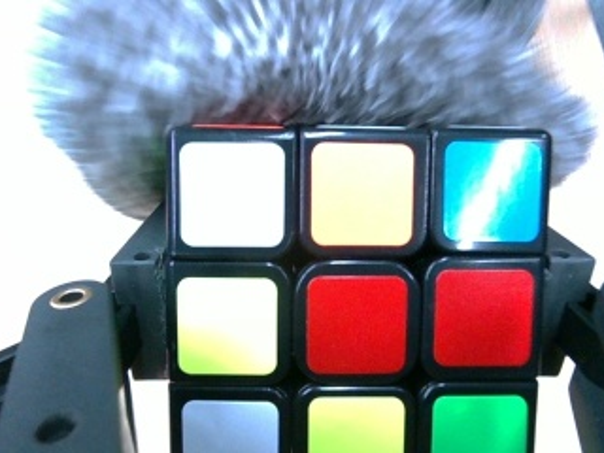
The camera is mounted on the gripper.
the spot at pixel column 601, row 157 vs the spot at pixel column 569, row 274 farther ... the spot at pixel column 601, row 157
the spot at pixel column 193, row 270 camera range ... 7.0 centimeters
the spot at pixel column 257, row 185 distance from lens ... 6.9 centimeters
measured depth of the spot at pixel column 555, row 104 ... 7.6 centimeters
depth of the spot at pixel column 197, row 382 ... 7.2 centimeters
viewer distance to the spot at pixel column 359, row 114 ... 7.5 centimeters
